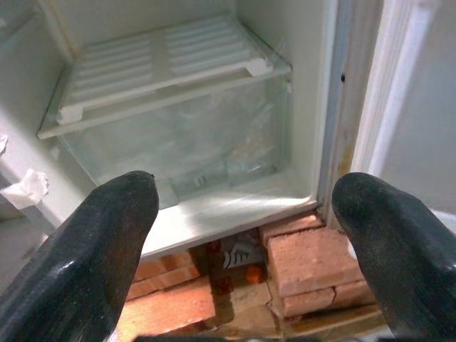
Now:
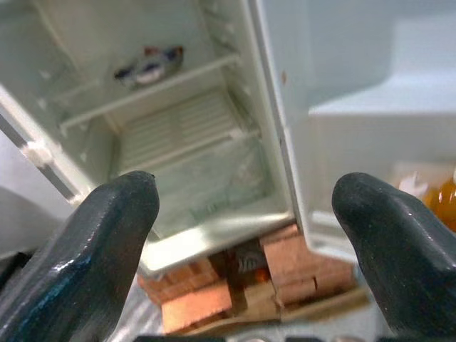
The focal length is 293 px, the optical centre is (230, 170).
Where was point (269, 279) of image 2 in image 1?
[264, 281]
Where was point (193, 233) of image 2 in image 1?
[172, 214]
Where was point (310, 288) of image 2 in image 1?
[326, 301]
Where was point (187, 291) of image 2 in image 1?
[155, 290]
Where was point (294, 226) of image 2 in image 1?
[312, 216]
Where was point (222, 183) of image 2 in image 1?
[221, 145]
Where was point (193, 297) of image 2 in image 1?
[162, 300]
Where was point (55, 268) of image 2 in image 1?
on the gripper
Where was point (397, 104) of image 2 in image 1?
out of view
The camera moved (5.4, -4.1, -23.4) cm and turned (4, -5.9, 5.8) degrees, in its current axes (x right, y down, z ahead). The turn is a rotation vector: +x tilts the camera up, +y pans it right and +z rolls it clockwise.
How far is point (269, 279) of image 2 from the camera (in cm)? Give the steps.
Match in image 1: (264, 281)
Lens distortion: small
Corrected for the turn = (264, 281) rotated by (-4, 5.9, -5.8) degrees = (309, 302)
Shift in x = 309 - 269 = 40 px
Pixels from centre = 309 - 230 = 79 px
Depth = (focal length * move right - pixels from centre * move ahead) / shift = (293 * 5.4 - 79 * (-23.4)) / 40 = (1582.2 - (-1848.6)) / 40 = 3430.8 / 40 = 85.8 cm
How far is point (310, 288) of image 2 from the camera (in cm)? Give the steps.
Match in image 1: (326, 301)
Lens distortion: small
Corrected for the turn = (326, 301) rotated by (-4, 5.9, -5.8) degrees = (380, 320)
Shift in x = 380 - 310 = 70 px
Pixels from centre = 380 - 230 = 150 px
Depth = (focal length * move right - pixels from centre * move ahead) / shift = (293 * 5.4 - 150 * (-23.4)) / 70 = (1582.2 - (-3510)) / 70 = 5092.2 / 70 = 72.7 cm
